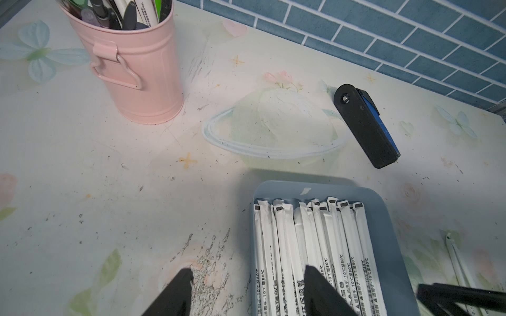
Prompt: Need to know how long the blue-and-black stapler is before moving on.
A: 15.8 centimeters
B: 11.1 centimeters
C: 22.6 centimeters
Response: A

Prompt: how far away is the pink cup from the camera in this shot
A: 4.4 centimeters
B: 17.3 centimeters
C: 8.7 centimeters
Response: B

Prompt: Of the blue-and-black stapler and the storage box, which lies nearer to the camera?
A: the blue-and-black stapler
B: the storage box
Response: B

